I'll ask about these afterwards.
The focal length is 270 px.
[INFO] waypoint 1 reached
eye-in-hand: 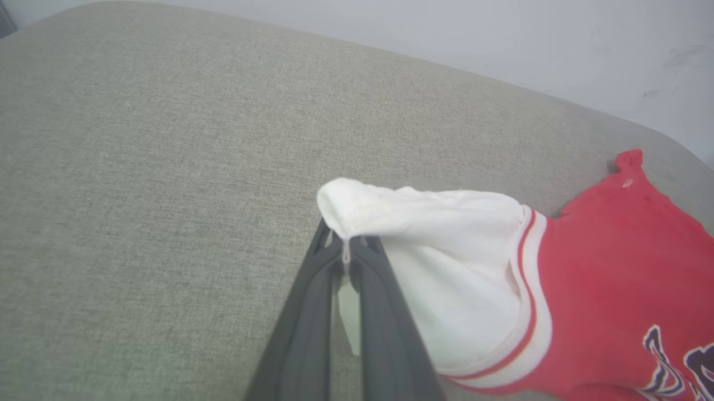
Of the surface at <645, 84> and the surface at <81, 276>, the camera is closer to the surface at <81, 276>.
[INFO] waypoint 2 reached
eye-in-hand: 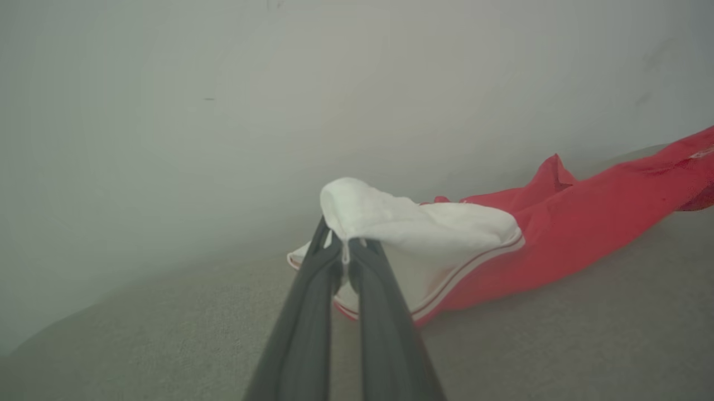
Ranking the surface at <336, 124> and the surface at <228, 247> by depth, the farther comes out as the surface at <228, 247>.
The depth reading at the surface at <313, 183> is 45.6cm.
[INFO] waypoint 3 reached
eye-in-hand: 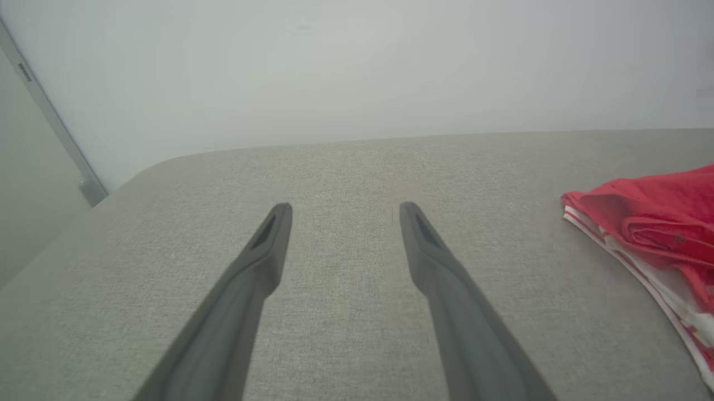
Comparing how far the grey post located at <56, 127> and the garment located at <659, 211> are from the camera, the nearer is the garment.
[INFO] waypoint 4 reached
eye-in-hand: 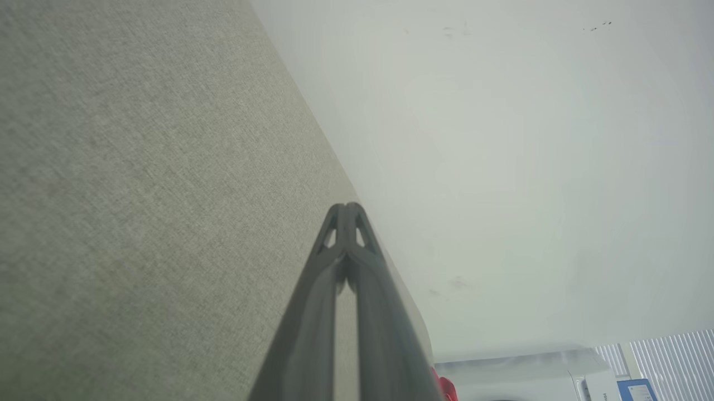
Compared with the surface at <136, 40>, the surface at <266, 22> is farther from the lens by 35.2cm.
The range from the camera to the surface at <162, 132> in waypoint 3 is 64.0cm.
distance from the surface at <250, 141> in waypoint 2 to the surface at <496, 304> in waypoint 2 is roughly 37.0cm
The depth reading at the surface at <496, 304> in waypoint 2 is 24.7cm.
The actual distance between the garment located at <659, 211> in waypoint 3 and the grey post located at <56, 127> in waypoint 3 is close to 104.2cm.
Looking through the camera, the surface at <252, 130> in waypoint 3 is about 62.9cm away.
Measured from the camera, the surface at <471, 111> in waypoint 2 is 44.1cm away.
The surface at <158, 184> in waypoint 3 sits 38.0cm from the camera.
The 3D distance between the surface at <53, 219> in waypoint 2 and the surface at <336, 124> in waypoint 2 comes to 47.3cm.
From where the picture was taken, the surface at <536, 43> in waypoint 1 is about 55.1cm away.
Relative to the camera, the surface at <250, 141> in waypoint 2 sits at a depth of 40.2cm.
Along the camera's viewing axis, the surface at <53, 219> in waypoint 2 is 40.7cm out.
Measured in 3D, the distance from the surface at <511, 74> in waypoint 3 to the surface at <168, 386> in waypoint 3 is 66.1cm.
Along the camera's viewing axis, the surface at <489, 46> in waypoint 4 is 51.6cm out.
